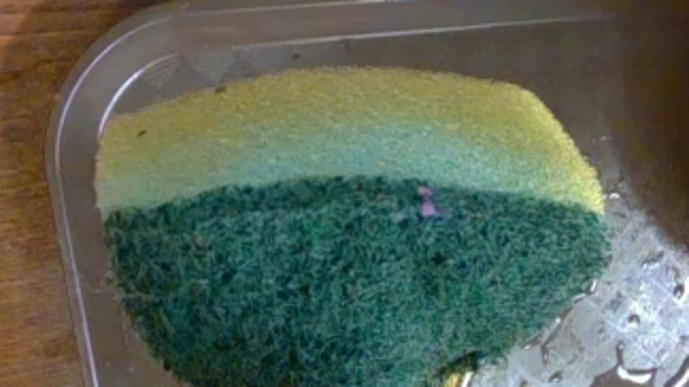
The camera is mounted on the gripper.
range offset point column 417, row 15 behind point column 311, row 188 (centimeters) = 17.5
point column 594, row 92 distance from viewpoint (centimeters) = 26.9
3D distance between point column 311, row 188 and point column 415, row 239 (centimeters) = 1.2
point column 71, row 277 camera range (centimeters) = 22.8
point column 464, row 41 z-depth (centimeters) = 25.2
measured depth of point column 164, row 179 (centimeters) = 7.2
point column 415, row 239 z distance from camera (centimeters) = 7.1
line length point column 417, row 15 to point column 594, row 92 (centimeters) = 8.0
